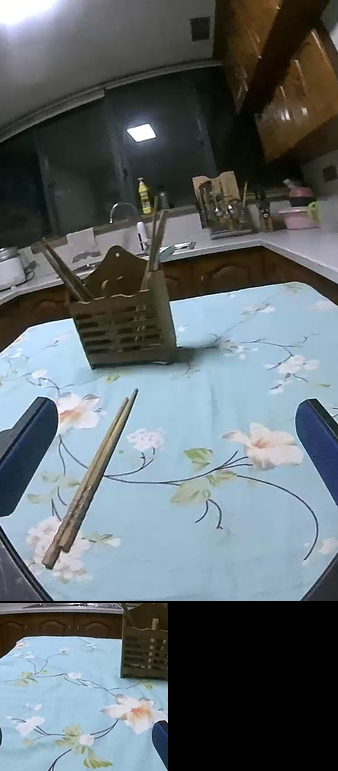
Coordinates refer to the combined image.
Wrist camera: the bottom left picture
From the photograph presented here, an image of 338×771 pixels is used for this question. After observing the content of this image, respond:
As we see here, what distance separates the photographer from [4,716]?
0.271 m

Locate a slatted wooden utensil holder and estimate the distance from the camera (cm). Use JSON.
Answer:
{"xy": [154, 656], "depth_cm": 37.5}

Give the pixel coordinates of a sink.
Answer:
[69, 605]

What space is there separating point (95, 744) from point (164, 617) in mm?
333

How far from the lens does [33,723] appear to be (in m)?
0.263

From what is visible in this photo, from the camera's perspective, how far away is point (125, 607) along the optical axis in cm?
35.4

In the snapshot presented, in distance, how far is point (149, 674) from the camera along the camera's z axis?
1.304 feet

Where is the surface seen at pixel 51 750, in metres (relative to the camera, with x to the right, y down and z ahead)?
(-0.041, 0.082, 0.221)

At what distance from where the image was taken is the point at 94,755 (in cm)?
21.7

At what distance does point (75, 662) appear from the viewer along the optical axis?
0.476 metres

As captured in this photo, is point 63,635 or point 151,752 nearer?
point 151,752

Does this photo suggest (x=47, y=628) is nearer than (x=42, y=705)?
No

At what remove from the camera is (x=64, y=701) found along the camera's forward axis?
0.318 meters

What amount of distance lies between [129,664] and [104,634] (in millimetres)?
1039

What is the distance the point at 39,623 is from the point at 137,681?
1173 millimetres

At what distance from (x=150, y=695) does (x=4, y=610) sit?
1465 mm

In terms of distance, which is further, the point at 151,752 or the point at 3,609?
the point at 3,609

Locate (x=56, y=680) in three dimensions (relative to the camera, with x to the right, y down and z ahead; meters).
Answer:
(-0.058, -0.014, 0.386)

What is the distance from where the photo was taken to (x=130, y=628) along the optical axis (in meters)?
0.354
